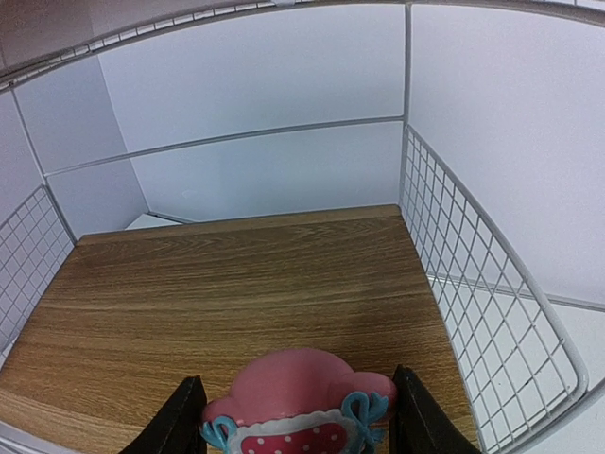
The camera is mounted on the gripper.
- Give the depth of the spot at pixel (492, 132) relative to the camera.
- 0.364 metres
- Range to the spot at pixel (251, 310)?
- 0.182 metres
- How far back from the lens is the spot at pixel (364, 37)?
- 0.362 metres
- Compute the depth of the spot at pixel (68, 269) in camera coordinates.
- 0.229 metres
